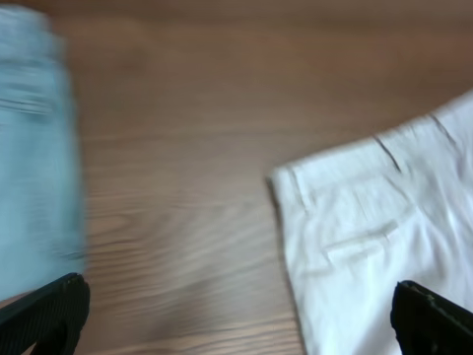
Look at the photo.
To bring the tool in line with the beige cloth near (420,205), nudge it right.
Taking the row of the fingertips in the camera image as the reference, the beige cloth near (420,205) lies above it.
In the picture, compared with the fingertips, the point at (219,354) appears lower.
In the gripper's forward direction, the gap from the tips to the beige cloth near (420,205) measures 28 cm.
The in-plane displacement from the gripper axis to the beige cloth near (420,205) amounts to 23 cm right and 14 cm down.
